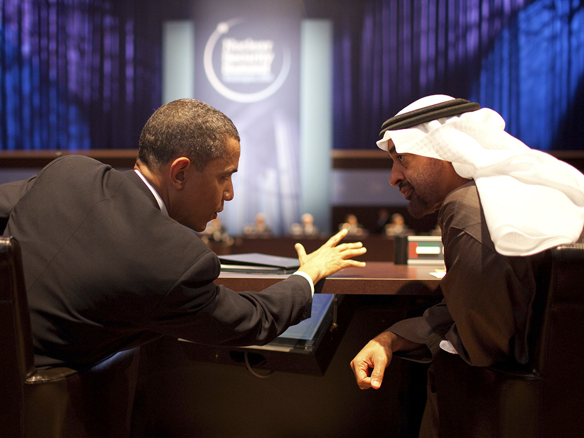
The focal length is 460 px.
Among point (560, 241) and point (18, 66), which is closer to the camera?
point (560, 241)

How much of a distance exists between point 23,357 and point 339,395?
3.81 feet

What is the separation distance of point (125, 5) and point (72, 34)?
1252 mm

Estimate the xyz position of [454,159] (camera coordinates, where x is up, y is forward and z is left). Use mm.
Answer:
(152, 1171, -414)

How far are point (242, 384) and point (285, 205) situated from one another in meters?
7.10

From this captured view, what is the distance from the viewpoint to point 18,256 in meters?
0.81

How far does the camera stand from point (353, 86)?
8957 mm

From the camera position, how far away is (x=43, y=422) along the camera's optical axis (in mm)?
855

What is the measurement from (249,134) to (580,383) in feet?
26.5

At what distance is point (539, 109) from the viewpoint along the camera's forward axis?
8.56m

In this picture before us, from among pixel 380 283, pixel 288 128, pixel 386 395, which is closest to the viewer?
pixel 380 283

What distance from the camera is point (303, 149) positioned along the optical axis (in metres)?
8.70

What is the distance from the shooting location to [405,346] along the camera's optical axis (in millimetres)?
1207

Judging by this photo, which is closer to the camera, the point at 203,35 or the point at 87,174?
the point at 87,174

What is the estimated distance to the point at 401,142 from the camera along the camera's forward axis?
1310mm

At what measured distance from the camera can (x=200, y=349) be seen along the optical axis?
1.57m

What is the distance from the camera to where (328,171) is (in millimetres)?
8676

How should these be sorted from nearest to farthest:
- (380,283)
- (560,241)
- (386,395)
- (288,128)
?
1. (560,241)
2. (380,283)
3. (386,395)
4. (288,128)

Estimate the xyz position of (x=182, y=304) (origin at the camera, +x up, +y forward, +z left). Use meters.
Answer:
(-0.17, 0.90, 0.22)

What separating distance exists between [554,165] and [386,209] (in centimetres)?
851

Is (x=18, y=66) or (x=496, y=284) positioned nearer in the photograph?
(x=496, y=284)

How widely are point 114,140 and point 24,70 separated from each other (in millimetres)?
2316

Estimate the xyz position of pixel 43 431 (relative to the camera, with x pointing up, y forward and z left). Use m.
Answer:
(-0.40, 0.85, 0.47)
